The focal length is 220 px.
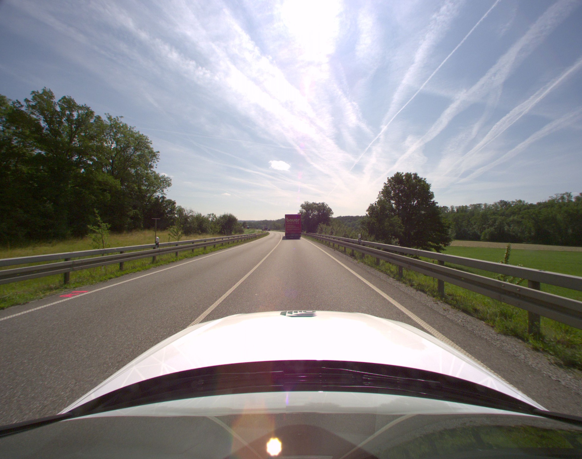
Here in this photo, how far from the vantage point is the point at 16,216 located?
80.7ft

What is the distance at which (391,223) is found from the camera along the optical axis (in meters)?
38.5

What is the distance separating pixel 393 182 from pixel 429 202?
10.3 m

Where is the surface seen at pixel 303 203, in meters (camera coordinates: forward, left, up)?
(60.23, -2.30, 6.71)

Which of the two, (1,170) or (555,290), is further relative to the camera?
(555,290)

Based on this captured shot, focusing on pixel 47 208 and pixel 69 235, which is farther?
pixel 69 235

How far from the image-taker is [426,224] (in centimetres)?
5026

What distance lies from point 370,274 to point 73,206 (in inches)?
1751

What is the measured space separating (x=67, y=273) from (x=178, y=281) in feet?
11.1

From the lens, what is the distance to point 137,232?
43.6 metres

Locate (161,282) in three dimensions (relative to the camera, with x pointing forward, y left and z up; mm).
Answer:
(6308, 3878, -1556)

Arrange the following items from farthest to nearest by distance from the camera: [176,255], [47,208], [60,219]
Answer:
1. [60,219]
2. [47,208]
3. [176,255]

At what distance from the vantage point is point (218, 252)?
1443cm

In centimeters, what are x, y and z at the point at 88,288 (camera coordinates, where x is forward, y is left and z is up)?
(576, 546, -158)

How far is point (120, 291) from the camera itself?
5.40m

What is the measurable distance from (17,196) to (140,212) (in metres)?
21.1

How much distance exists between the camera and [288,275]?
6.95m

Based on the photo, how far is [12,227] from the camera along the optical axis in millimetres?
24823

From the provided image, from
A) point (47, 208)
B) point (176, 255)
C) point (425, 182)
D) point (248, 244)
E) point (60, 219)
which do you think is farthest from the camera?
point (425, 182)

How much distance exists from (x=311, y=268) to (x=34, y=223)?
3759cm

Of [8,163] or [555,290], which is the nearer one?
[8,163]

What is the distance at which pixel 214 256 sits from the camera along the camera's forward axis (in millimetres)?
12582

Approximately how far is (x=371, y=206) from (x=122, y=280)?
133ft
